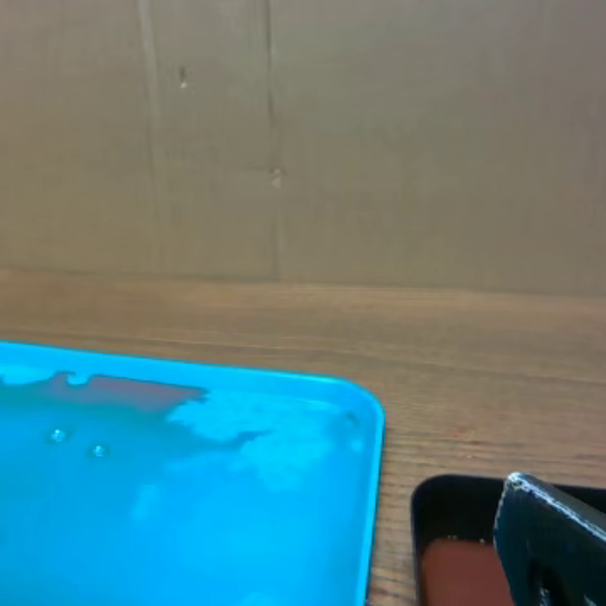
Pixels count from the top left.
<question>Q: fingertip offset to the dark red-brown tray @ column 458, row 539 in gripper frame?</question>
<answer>Right by 124 mm, down by 174 mm and forward by 148 mm</answer>
